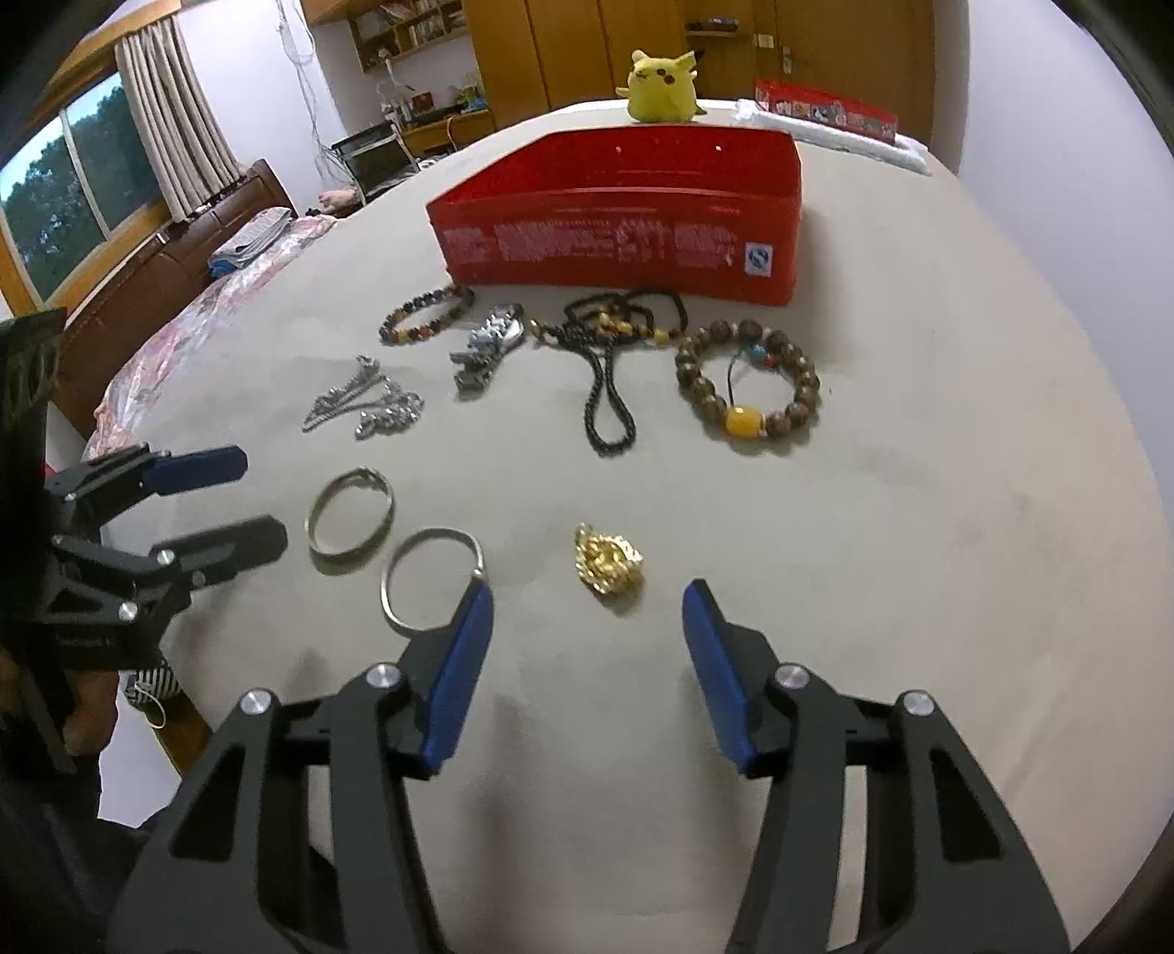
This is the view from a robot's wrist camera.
What gripper opening do I need for the gold charm?

Approx. 2.4 centimeters

Is the yellow plush toy or is the gold charm the farther one from the camera?

The yellow plush toy

